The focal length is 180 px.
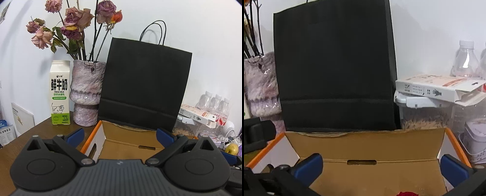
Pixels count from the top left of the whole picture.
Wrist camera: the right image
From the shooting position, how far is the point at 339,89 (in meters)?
0.340

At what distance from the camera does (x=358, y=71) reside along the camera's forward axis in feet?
1.045

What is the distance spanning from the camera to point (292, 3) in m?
0.427

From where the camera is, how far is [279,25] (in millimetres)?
341

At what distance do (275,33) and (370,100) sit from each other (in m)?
0.253

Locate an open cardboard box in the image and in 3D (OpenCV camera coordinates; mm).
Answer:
(367, 146), at (3, 90, 333)

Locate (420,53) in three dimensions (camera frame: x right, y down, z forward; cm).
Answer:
(12.3, -10.1, 39.2)

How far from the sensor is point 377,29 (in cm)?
28.4

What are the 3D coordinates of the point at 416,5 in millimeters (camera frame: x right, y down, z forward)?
(110, -208, 360)

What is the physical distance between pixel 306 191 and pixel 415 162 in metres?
0.295

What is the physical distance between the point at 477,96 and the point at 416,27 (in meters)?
0.207

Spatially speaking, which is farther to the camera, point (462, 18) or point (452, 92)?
point (462, 18)

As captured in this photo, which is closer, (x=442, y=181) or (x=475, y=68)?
(x=442, y=181)

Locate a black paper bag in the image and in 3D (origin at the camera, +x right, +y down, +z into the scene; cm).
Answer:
(337, 60), at (-5.0, -6.8, 32.5)

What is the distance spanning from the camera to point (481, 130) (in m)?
0.287

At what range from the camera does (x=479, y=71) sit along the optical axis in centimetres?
34.0

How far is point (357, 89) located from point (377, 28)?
0.113m

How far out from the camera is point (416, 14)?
36.7 cm

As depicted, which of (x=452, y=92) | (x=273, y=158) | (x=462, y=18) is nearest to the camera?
(x=452, y=92)
